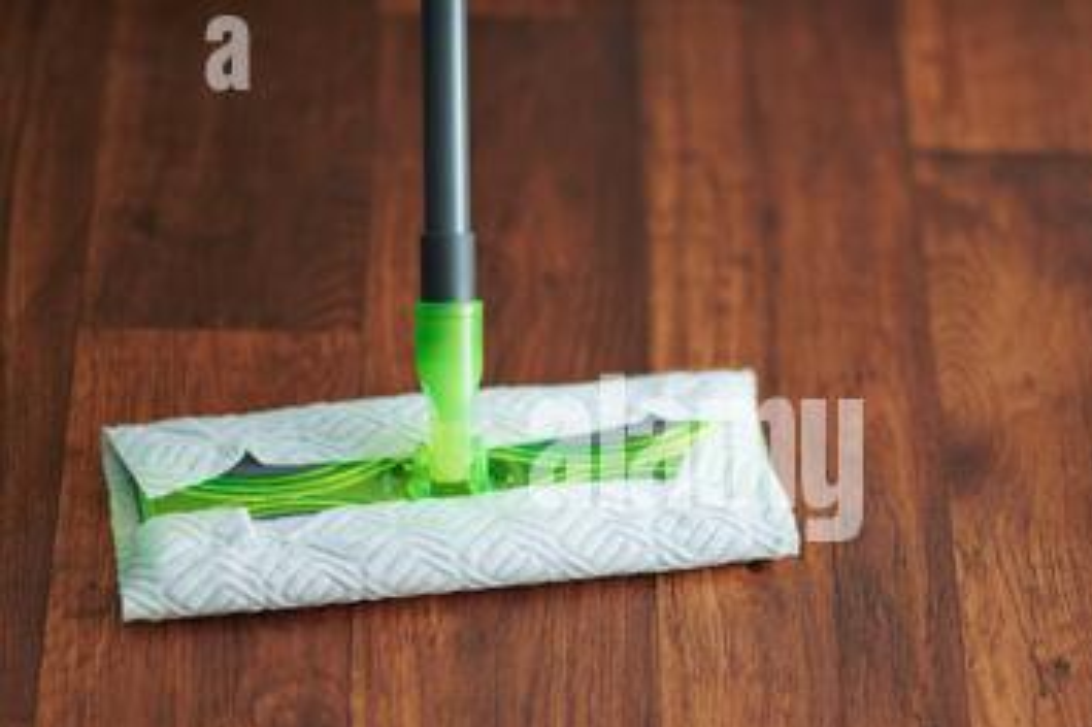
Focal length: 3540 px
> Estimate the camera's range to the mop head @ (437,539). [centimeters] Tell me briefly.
Measured from the camera, the mop head @ (437,539) is 135.0 cm away.
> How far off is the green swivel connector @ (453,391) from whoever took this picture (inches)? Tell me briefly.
The range from the camera to the green swivel connector @ (453,391) is 52.9 in.
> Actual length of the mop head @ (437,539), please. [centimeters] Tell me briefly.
The estimated length of the mop head @ (437,539) is 25.4 cm.
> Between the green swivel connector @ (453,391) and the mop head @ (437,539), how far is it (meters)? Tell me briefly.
distance from the mop head @ (437,539) to the green swivel connector @ (453,391) is roughly 0.057 m
